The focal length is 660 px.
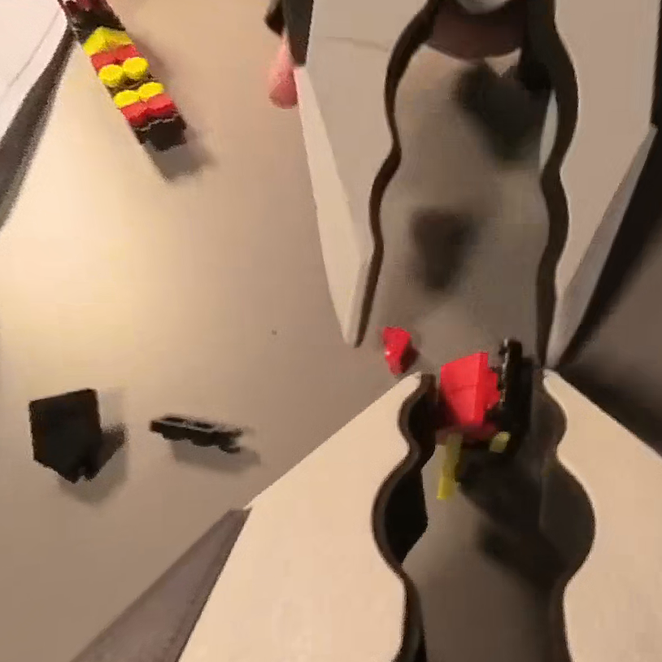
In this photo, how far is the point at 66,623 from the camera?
0.527ft

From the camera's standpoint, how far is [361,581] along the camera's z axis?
0.261 feet

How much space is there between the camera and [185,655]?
7.4 cm

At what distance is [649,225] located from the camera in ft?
0.667

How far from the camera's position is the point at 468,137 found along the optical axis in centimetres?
23.8

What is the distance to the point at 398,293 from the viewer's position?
20.2 cm

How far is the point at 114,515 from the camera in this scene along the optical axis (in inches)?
6.90

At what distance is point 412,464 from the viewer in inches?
3.99

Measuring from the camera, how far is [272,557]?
87 mm
